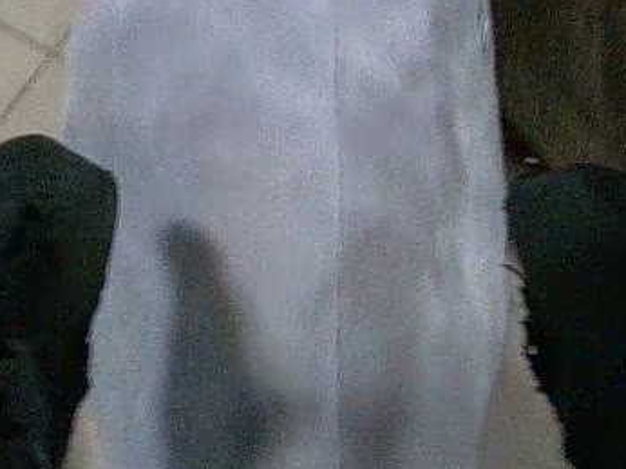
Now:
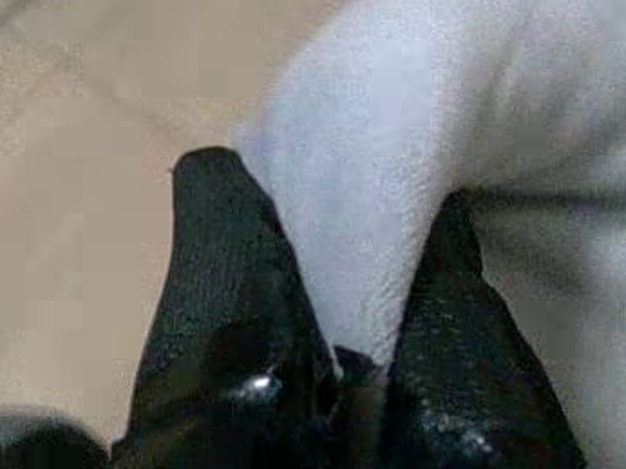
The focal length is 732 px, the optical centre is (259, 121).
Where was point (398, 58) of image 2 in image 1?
moved
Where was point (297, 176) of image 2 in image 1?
moved
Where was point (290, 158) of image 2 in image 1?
moved
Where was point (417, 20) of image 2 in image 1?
moved
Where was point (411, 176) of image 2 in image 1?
moved
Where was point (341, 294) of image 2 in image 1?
moved
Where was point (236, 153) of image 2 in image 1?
on the gripper
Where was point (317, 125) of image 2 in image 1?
moved
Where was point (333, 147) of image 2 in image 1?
moved
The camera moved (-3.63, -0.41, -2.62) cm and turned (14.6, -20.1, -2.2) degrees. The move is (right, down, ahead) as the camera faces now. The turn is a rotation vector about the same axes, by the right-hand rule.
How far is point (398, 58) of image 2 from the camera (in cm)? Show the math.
In image 1: it moved, so can't triangulate
Depth by eye ≈ 6.7 cm
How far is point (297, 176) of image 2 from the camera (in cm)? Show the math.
In image 1: it moved, so can't triangulate
Depth by eye ≈ 6.9 cm
